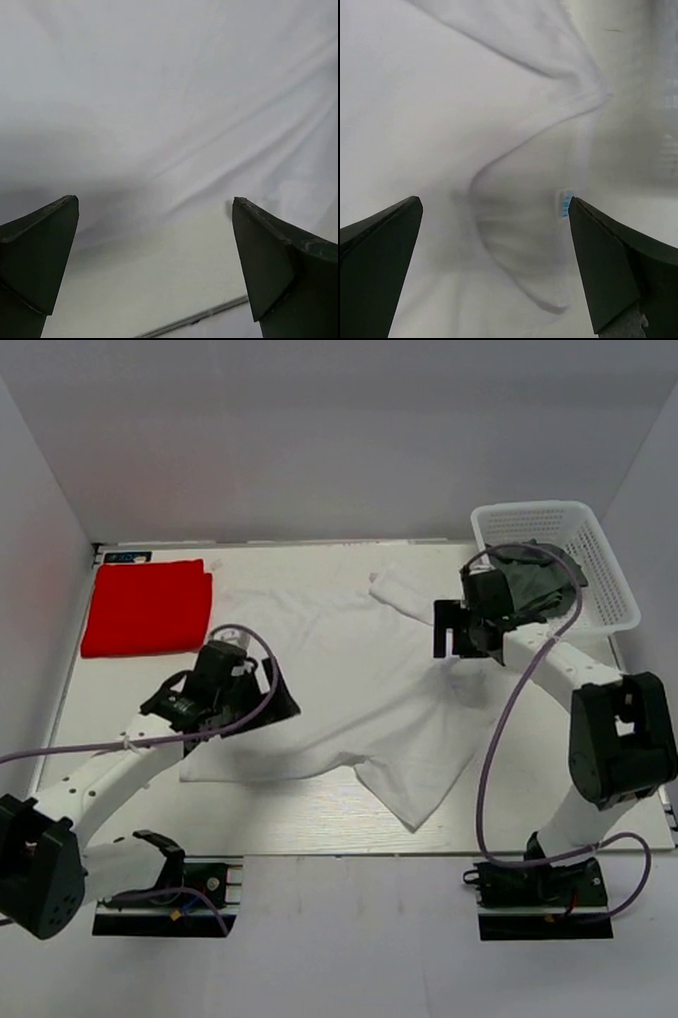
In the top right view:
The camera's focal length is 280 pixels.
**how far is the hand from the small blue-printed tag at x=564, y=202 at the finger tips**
I estimate 8.8 centimetres.

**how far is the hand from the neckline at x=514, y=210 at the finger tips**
I estimate 7.5 centimetres.

